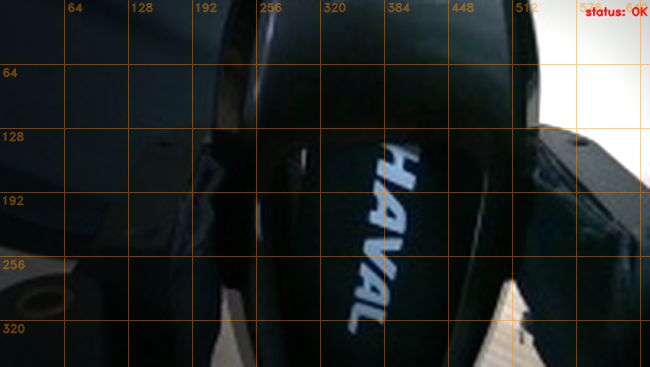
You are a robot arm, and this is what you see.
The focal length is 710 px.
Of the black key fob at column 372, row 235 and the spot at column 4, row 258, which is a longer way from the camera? spot at column 4, row 258
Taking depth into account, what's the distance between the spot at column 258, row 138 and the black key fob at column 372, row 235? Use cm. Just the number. 2.0
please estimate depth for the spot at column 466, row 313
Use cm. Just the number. 10.0
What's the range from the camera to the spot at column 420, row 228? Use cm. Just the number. 9.6
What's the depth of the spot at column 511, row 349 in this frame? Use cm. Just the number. 24.9
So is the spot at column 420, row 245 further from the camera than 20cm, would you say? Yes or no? no
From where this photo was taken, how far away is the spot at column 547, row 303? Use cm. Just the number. 9.1
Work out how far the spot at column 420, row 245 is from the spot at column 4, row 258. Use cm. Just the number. 18.4
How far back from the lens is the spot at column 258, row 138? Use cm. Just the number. 9.1
